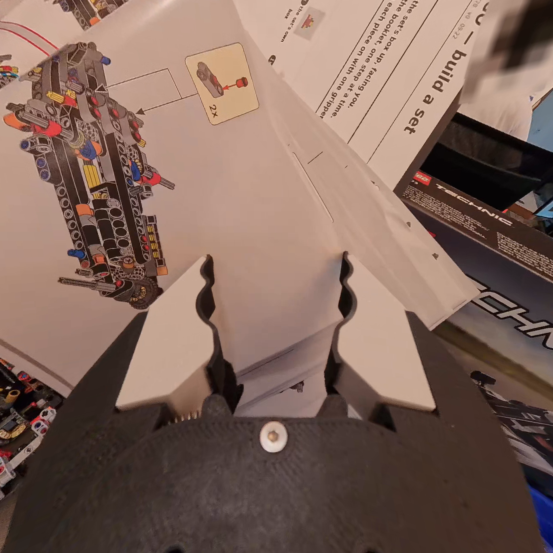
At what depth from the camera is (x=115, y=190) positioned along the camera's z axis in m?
0.132

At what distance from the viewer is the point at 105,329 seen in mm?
139

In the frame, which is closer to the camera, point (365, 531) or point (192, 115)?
point (365, 531)

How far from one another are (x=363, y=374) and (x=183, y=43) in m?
0.197

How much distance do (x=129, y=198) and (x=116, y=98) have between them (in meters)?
0.055

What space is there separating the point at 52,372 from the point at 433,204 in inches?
10.18

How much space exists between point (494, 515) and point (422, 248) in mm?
140

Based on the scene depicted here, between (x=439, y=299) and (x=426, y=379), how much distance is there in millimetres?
113

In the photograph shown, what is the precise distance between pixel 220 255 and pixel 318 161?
9.0cm

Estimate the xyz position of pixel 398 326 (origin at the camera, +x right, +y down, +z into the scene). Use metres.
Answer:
(0.043, 0.018, 0.082)

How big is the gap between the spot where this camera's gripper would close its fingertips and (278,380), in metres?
0.090

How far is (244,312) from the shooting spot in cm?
15.0

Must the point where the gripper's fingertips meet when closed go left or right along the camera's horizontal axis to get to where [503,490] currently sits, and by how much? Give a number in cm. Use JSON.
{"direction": "right", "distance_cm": 4.4}

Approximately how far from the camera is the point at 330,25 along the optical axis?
156mm

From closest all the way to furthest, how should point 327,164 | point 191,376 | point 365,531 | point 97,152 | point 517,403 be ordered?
1. point 365,531
2. point 191,376
3. point 97,152
4. point 327,164
5. point 517,403

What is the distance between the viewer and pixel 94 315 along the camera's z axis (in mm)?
137

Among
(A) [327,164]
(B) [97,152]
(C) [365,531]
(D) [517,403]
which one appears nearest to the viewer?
(C) [365,531]

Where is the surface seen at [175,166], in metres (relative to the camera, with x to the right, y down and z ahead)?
(-0.060, -0.065, 0.137)

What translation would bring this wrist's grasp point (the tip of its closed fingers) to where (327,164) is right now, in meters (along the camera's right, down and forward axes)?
(0.034, -0.060, 0.002)

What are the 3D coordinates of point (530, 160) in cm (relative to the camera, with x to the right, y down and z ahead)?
(69.5, -31.9, 63.6)

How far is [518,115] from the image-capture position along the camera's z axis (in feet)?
2.369

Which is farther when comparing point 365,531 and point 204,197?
point 204,197

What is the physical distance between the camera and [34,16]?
0.140 metres

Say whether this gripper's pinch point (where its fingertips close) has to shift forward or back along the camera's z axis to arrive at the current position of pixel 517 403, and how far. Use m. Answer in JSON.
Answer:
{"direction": "forward", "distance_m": 0.033}

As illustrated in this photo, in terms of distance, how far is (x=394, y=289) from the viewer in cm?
15.5

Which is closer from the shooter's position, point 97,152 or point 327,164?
point 97,152

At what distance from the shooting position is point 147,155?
0.133m
